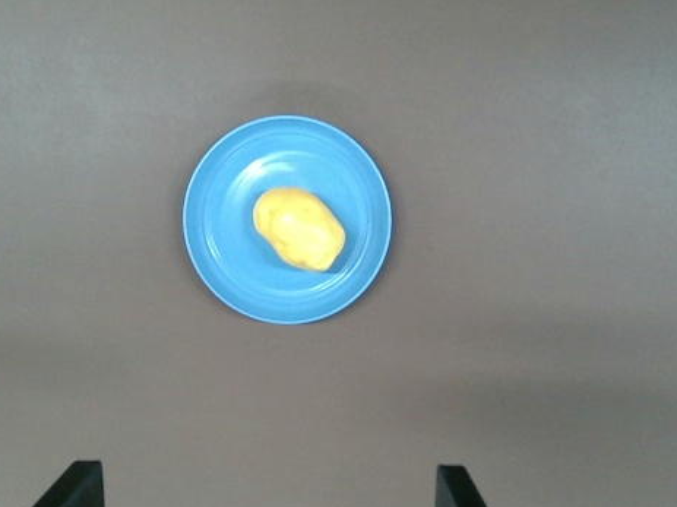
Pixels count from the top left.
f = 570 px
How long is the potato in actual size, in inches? 3.6 inches
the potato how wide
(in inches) 2.4 inches
